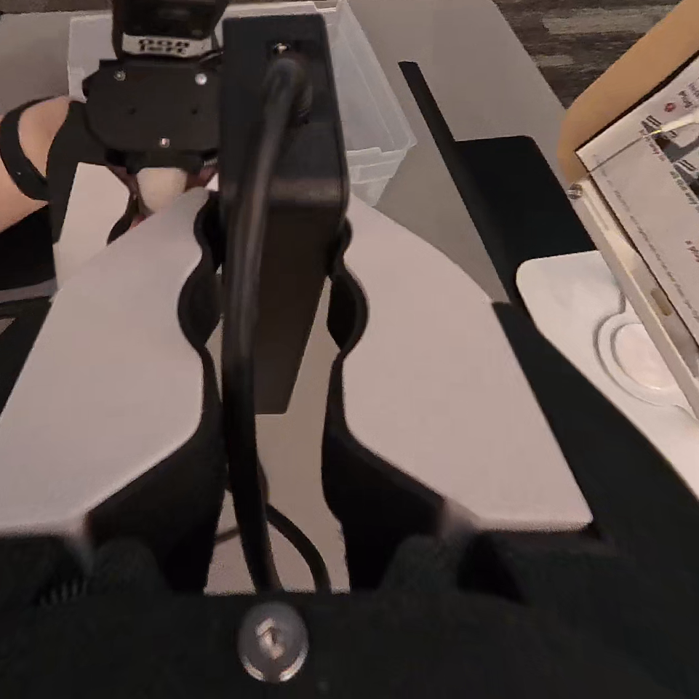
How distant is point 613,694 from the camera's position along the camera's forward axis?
5.6 cm

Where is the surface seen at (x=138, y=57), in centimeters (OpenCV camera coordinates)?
(-10.5, -14.6, 25.8)

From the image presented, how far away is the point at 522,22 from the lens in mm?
1964

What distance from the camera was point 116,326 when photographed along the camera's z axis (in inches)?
3.44

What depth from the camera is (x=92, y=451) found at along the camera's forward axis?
7.2 cm

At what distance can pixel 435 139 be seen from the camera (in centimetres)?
63.7

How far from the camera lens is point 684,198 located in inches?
15.90

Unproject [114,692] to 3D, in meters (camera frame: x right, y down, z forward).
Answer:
(-0.019, 0.027, 0.052)

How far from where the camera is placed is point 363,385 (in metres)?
0.083

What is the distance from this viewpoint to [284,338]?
0.472ft

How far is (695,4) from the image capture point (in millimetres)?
390
